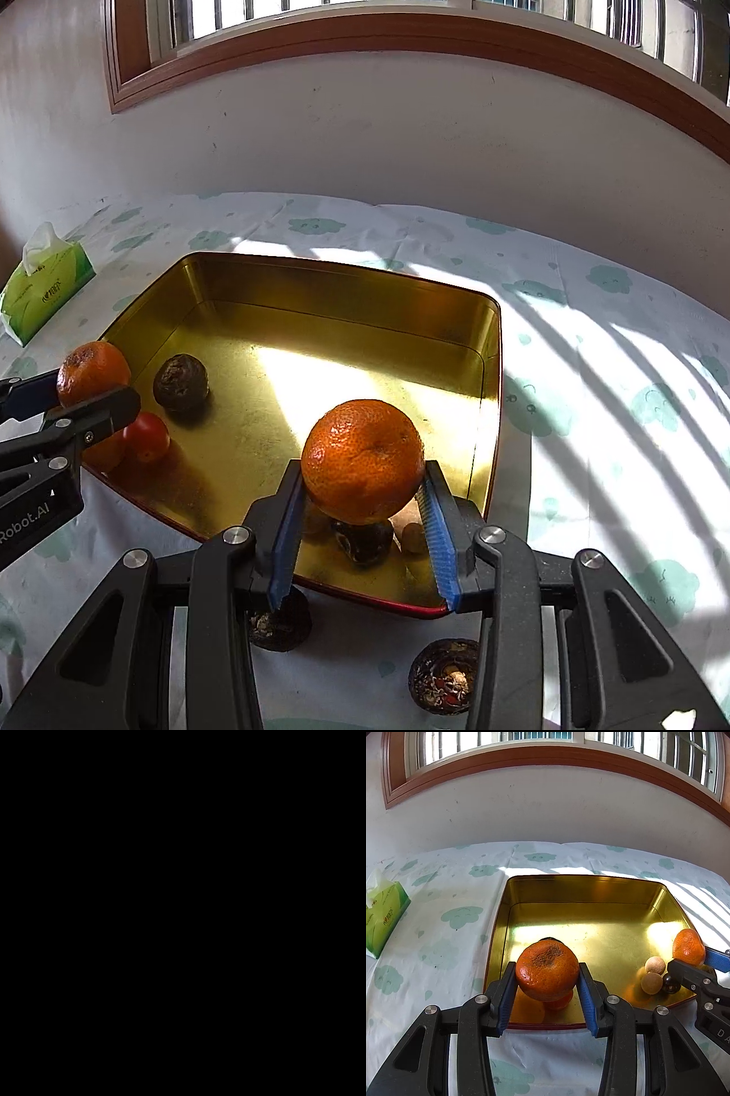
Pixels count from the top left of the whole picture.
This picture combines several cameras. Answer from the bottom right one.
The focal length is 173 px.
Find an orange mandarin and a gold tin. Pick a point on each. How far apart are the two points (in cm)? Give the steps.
Orange mandarin: pixel (547, 973), depth ≈ 9.7 cm
Gold tin: pixel (584, 889), depth ≈ 23.6 cm
Offset in the image plane ≈ 9.3 cm
Depth offset = 23.6 - 9.7 = 13.9 cm
Total distance = √(offset in the image plane² + depth offset²) = √(9.3² + 13.9²) = 16.7 cm
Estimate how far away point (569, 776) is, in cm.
36.7
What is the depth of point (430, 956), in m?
0.184
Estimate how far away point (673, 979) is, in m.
0.142
